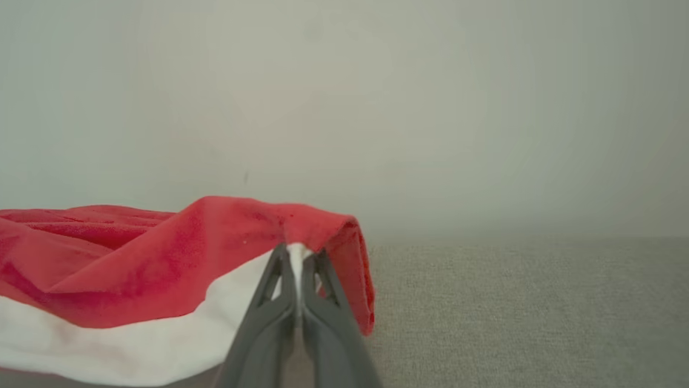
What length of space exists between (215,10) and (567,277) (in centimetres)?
39.1

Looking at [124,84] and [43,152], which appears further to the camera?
[43,152]

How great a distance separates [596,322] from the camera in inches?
10.26

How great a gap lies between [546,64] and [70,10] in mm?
474

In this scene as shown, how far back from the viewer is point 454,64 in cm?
36.9

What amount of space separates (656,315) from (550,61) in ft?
0.77

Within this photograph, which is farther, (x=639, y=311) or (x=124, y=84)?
(x=124, y=84)

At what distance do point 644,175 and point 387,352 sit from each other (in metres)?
0.37

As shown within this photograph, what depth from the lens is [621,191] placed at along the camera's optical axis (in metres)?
0.43

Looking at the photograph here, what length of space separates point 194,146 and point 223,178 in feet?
0.17

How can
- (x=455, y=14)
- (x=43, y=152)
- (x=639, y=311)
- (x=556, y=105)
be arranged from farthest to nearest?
(x=43, y=152) → (x=556, y=105) → (x=455, y=14) → (x=639, y=311)

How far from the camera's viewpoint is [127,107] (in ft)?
1.32

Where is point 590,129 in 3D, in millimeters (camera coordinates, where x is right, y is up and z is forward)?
(251, 66, 397)

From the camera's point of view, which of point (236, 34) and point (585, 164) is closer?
point (236, 34)

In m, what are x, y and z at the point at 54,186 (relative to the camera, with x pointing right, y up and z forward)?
(-0.399, 0.011, 0.462)

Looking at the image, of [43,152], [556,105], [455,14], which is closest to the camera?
[455,14]

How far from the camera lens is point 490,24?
0.35 m

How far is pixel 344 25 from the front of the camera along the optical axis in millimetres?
354

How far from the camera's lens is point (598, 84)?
0.37 metres

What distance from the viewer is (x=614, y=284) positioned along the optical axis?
0.30m

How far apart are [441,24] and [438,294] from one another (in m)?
0.24

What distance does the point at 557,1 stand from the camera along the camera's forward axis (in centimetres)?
34.0

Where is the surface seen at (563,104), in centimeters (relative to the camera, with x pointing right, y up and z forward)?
(21.7, 8.8, 38.5)
